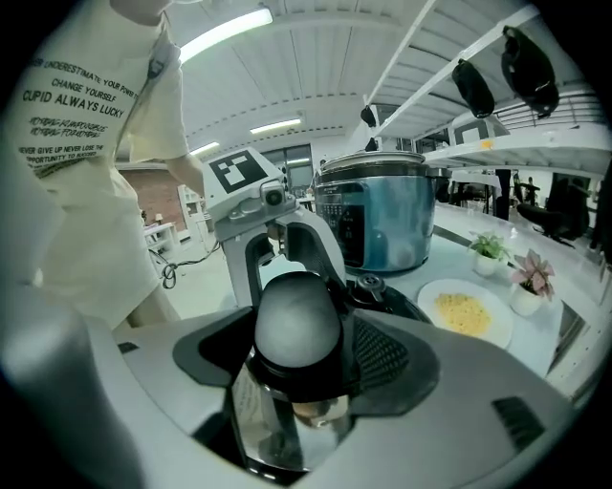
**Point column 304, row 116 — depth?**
approx. 122.6 in

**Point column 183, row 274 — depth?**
approx. 70.8 in

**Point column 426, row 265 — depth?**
approx. 10.3 in

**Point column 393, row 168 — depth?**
approx. 6.8 in

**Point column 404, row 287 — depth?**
approx. 8.6 in

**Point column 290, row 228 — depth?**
approx. 6.7 in

